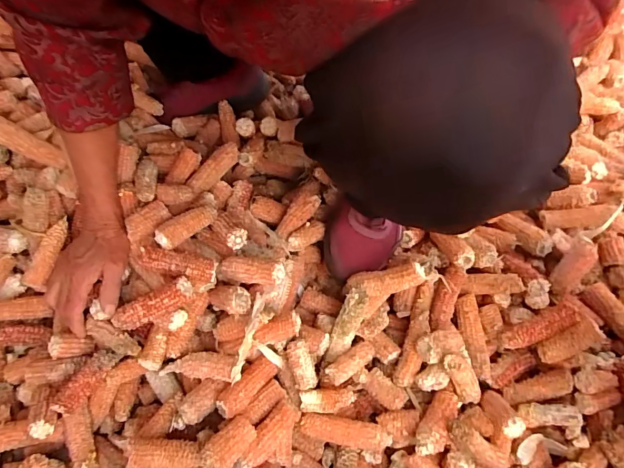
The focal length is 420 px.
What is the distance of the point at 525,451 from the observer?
0.549 metres

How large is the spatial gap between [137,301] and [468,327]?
1.416 feet

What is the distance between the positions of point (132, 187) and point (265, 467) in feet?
1.242

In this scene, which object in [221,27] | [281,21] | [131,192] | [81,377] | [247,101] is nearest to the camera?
[281,21]

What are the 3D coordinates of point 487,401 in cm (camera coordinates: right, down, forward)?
(22.4, 21.6, 56.1)

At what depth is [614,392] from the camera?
22.34 inches

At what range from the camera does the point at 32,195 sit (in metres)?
0.481

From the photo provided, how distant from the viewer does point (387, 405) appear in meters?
0.534

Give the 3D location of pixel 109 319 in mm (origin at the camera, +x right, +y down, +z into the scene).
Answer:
(-250, 105, 491)

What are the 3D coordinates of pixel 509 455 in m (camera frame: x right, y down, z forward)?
(0.244, 0.277, 0.545)

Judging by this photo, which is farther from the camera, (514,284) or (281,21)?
(514,284)

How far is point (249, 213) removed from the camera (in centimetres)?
58.3

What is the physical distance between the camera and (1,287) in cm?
51.0

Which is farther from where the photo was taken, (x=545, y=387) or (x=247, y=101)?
(x=247, y=101)

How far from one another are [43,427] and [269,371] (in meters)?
0.257

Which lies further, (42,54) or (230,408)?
(230,408)

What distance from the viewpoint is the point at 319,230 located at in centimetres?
59.6

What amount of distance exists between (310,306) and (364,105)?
1.257 feet

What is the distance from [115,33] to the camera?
39.1 cm

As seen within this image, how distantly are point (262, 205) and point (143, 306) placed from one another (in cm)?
21.3

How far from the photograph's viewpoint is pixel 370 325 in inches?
21.99

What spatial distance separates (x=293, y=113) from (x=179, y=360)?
456mm

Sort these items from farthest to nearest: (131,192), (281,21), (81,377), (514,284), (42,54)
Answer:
(514,284) → (131,192) → (81,377) → (42,54) → (281,21)
